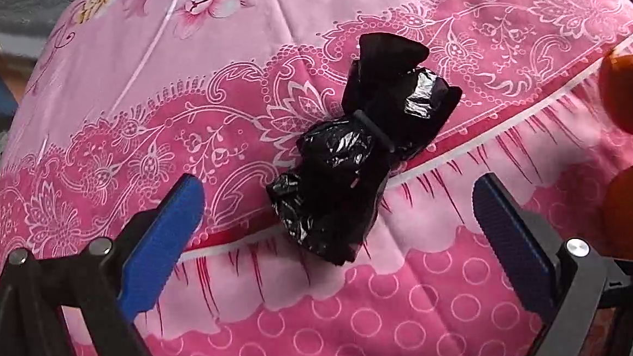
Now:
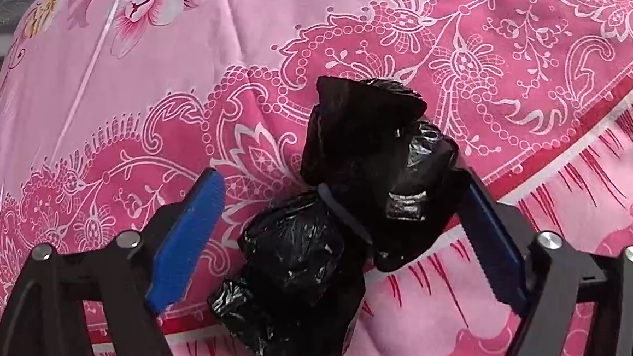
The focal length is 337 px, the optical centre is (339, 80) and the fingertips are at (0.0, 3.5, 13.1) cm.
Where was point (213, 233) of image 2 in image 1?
[265, 158]
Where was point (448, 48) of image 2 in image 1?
[443, 40]
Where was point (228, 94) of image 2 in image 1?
[283, 62]
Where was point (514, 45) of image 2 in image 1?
[492, 40]
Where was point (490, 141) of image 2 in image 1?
[473, 98]
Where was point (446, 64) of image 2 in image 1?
[442, 50]
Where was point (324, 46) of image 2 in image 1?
[355, 34]
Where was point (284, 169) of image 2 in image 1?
[325, 111]
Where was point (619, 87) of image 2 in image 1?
[573, 68]
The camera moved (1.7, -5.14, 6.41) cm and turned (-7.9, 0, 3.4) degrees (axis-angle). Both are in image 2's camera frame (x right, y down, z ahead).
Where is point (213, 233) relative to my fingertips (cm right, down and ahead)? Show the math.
Match in image 1: (265, 158)
Lens distortion: too large to triangulate
Depth by eye ≈ 14.1 cm
Right of the camera ≈ -6.1 cm
Down from the camera ≈ 7.3 cm
Offset = (right, down, depth) - fingertips = (-6.1, 7.3, 14.1) - (0.0, 3.5, 13.1) = (-6.1, 3.8, 1.0) cm
Between the fingers? no
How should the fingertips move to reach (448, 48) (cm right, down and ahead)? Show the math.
Match in image 1: (443, 40)
Lens distortion: small
Corrected for the turn = (443, 40) rotated by (7.9, 0, -3.4) degrees = (442, -15)
Parallax in y = -15 - 48 = -63 px
Pixels from centre = -15 - 80 = -95 px
Depth = (focal length * move down - pixels from centre * move ahead) / parallax = (337 * (-5.14) - (-95) * 6.41) / (-63) = (-1732.18 - (-608.95)) / (-63) = -1123.23 / (-63) = 17.8 cm
Right of the camera ≈ 6.0 cm
Down from the camera ≈ -1.8 cm
Offset = (right, down, depth) - fingertips = (6.0, -1.8, 17.8) - (0.0, 3.5, 13.1) = (6.0, -5.3, 4.7) cm
Between the fingers? no
